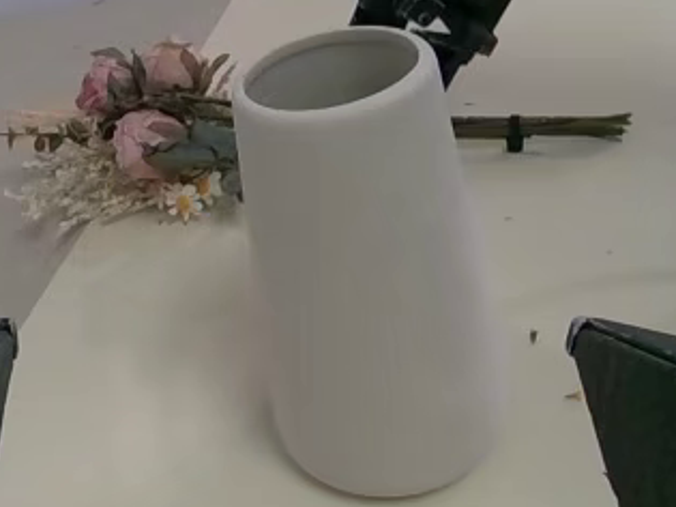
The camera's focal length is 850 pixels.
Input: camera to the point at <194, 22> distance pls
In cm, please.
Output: It's about 68.8cm away.
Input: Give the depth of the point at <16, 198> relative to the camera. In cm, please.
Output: Maybe 49.5cm.
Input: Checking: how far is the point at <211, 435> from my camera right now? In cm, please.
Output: Its depth is about 32.0cm.
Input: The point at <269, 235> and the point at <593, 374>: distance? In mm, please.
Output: Roughly 145mm.
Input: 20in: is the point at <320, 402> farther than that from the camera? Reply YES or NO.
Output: NO.
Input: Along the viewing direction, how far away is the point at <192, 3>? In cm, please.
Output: Somewhere near 73.0cm.
